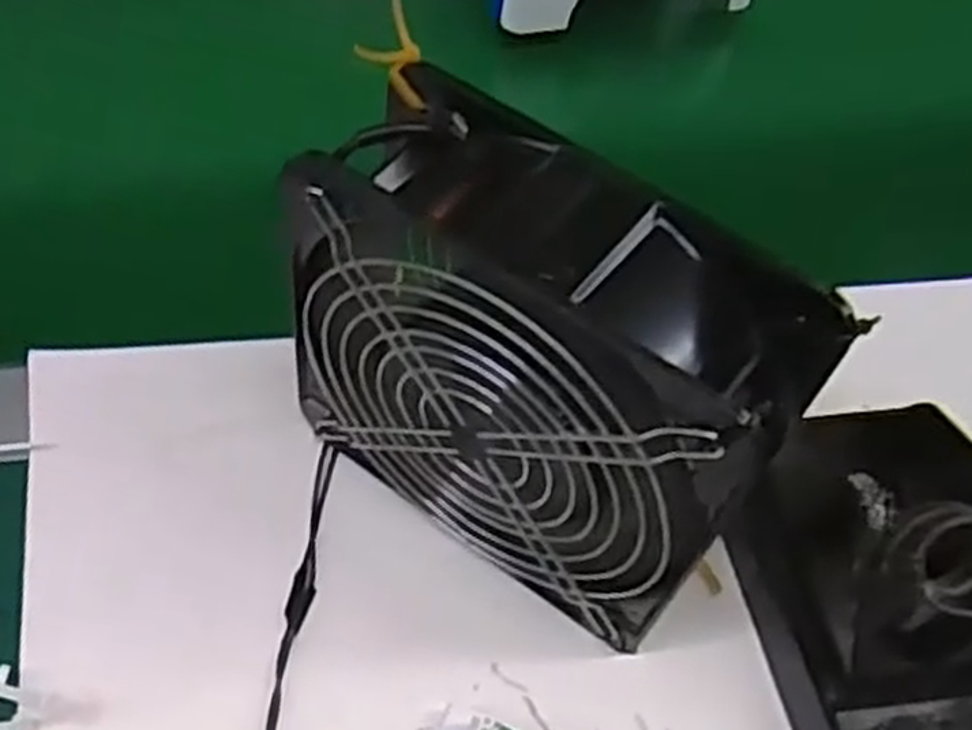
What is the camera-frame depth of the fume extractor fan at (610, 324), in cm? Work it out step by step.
Opposite edges: (290, 158), (747, 475)
Physical span parallel to the image plane ~ 17.7 cm
Span in pixels = sqrt((747 - 290)**2 + (475 - 158)**2) = 556 px
Focal length ~ 1070 px
Depth = focal length * physical span / span in pixels = 1070 * 17.7 / 556 = 34.1 cm
